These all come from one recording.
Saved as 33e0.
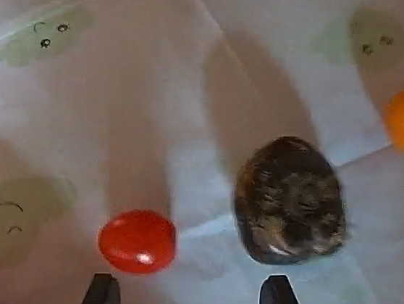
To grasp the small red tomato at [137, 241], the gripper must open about 3.1 cm.
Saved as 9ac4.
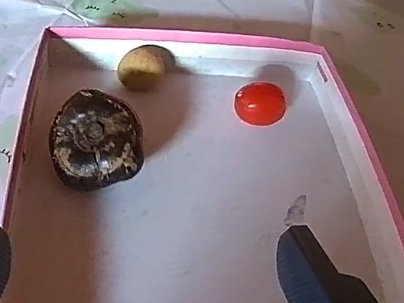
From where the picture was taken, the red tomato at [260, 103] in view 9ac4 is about 25.7 cm away.
